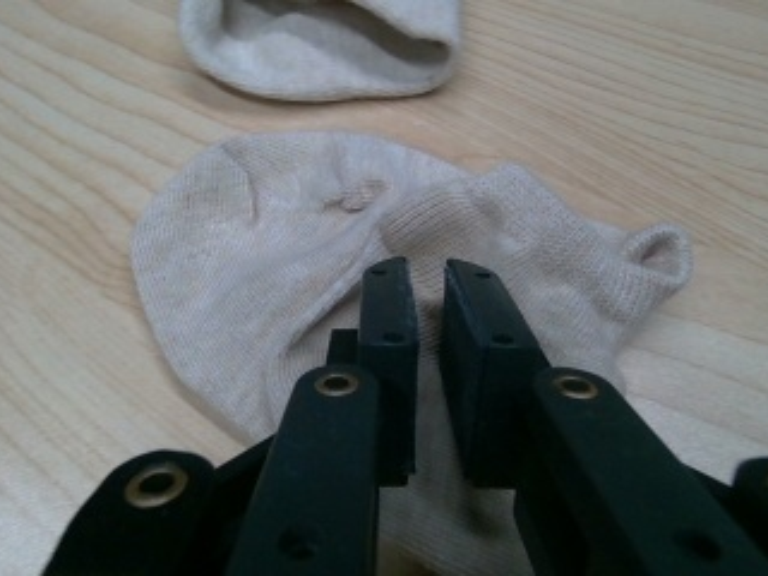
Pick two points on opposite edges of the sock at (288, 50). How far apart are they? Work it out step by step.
Physical size ≈ 7.6 cm
Endpoints: (188, 50), (457, 50)
Apparent size = 457 − 188 = 269 px
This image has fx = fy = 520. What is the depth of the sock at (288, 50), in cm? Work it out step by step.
Depth = focal length × physical size / apparent size = 520 × 7.6 / 269 = 14.7 cm
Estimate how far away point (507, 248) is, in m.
0.104
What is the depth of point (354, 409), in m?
0.064
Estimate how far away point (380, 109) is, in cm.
14.9
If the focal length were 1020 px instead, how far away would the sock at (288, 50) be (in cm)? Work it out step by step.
Depth = focal length × physical size / apparent size = 1020 × 7.6 / 269 = 28.8 cm
